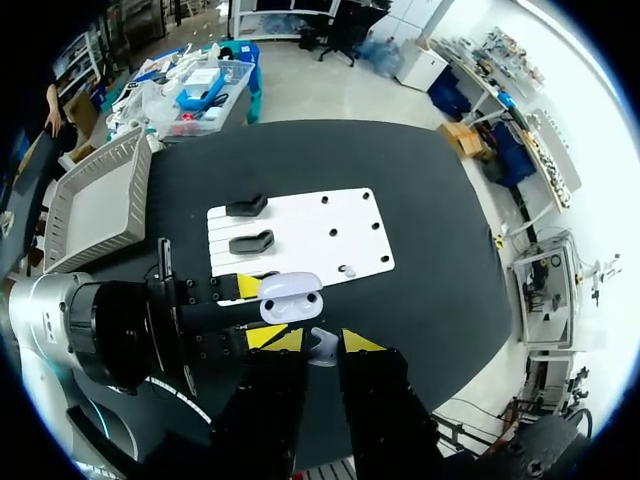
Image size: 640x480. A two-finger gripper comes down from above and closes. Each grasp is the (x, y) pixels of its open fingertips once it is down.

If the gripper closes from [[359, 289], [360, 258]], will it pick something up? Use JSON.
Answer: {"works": false, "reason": "misses"}

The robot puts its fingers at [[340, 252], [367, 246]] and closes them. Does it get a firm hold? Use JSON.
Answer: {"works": false, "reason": "misses"}

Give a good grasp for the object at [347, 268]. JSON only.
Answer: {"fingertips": [[343, 287], [345, 256]]}

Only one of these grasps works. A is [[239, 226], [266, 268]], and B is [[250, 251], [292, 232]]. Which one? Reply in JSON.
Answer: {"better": "A", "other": "finger_hits_object"}

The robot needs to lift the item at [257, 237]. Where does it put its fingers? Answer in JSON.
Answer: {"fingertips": [[249, 231], [255, 262]]}

